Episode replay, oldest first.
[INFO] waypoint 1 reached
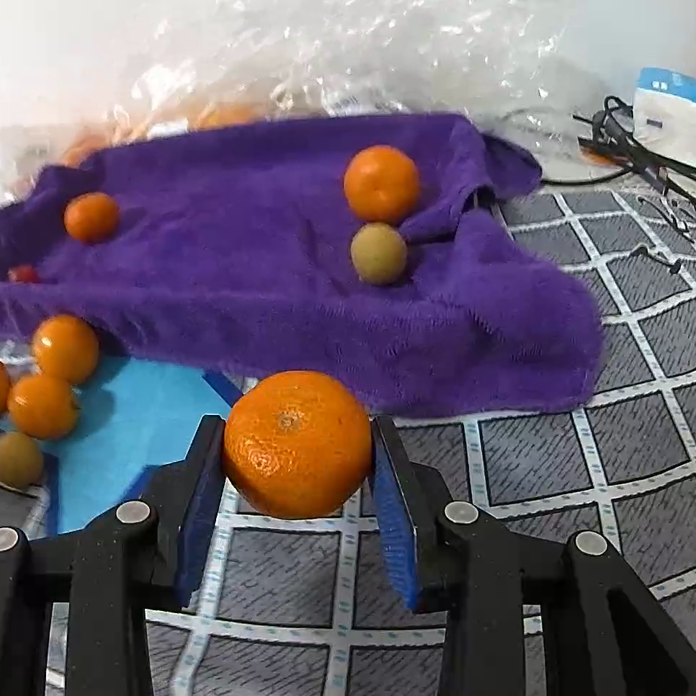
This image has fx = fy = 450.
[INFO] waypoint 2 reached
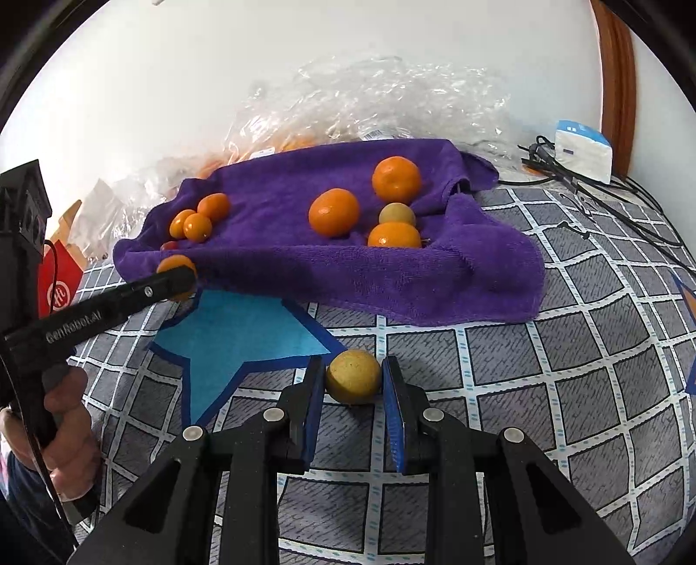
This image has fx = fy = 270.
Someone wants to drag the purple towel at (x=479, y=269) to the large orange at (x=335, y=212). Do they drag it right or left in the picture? left
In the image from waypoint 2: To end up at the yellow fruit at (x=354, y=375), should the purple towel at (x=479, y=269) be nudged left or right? left
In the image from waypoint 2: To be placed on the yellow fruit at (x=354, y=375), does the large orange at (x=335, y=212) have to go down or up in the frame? down
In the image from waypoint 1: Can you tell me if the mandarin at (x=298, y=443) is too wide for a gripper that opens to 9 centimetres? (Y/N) N
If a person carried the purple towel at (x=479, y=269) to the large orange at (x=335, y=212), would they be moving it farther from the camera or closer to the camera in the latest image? farther
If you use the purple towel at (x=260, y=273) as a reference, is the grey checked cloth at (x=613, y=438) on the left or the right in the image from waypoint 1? right
